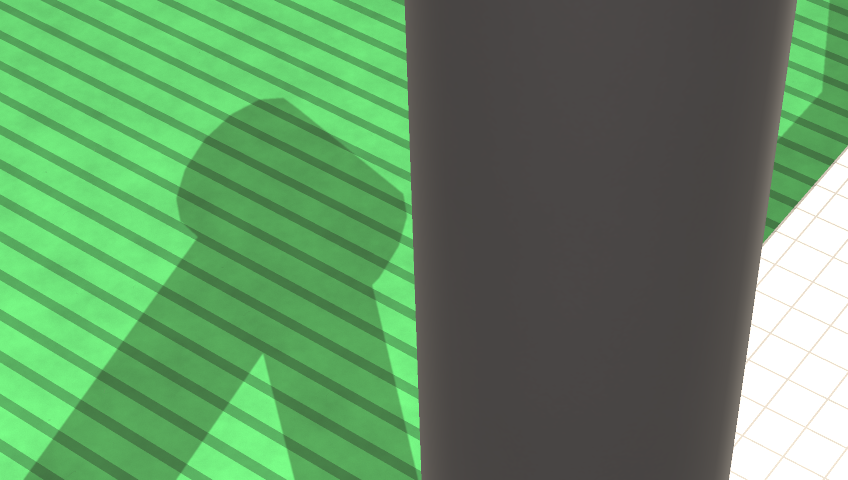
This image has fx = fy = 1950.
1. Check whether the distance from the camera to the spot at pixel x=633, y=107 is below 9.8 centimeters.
no
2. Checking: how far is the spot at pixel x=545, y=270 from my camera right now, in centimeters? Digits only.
25.5
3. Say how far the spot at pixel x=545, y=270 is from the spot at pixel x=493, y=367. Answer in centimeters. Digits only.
2.4
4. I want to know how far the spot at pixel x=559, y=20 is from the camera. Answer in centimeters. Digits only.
22.6
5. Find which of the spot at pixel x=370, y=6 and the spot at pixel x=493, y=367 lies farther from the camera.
spot at pixel x=370, y=6
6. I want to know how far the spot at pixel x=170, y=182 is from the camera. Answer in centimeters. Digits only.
221.1
